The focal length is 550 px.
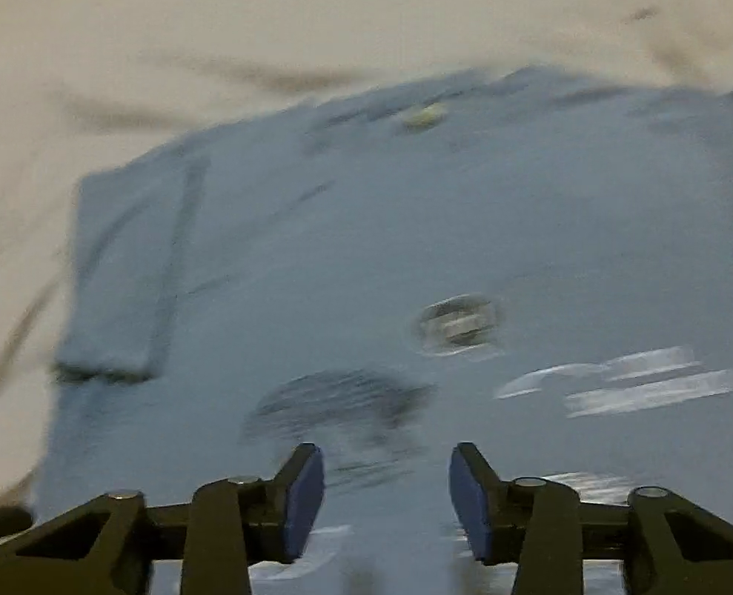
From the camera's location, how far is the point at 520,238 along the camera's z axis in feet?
1.042

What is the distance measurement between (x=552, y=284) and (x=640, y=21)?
1.103 feet

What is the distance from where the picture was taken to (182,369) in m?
0.294

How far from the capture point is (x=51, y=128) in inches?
17.83

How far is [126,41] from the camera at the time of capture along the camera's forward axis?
0.513 meters

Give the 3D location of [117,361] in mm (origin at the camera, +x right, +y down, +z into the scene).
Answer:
(-146, 35, 302)

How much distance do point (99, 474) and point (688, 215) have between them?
0.384 meters

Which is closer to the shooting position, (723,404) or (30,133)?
(723,404)

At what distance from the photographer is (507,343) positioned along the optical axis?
28.0cm

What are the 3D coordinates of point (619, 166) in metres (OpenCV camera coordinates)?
(0.169, -0.091, 0.341)

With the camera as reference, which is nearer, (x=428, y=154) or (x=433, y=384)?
(x=433, y=384)

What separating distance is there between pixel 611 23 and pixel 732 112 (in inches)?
6.02

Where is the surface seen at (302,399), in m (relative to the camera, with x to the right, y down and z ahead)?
(-0.032, 0.051, 0.275)

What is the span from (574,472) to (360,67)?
1.135ft

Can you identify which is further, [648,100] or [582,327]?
[648,100]

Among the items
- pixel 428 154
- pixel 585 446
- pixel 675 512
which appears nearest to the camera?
pixel 675 512

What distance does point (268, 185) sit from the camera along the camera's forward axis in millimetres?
367

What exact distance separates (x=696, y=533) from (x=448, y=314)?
8.78 inches

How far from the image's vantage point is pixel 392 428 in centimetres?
25.9

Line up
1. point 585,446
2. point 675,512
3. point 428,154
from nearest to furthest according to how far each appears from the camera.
point 675,512
point 585,446
point 428,154

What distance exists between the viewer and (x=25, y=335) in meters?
0.329

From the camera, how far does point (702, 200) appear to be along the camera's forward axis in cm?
31.9

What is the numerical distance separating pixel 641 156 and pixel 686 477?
22.4cm
